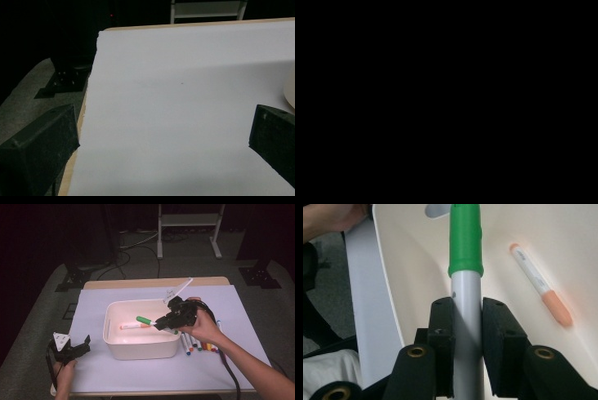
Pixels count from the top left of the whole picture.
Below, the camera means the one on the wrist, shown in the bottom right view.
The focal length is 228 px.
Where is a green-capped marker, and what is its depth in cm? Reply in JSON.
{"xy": [465, 252], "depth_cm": 11.7}
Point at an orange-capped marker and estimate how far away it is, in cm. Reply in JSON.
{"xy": [540, 283], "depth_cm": 28.4}
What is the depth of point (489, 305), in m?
0.095
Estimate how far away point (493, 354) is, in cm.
8.1
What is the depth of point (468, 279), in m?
0.109
